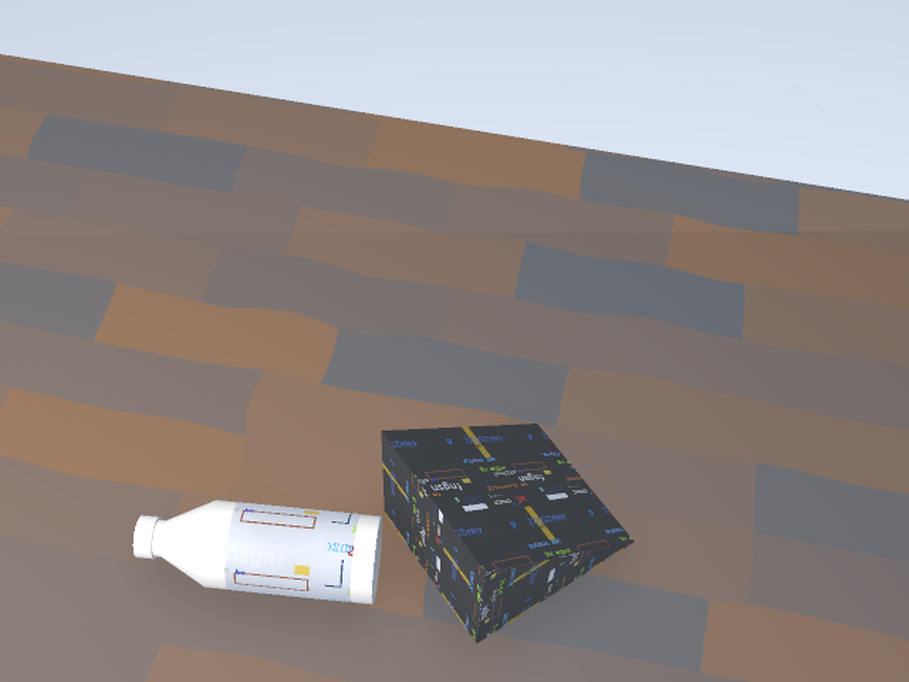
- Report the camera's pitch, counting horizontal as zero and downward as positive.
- around 56°
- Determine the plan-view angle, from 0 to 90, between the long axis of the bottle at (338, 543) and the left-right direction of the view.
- around 5°
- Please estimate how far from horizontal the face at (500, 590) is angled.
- around 90°
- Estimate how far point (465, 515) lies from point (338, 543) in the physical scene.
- around 0.098 m
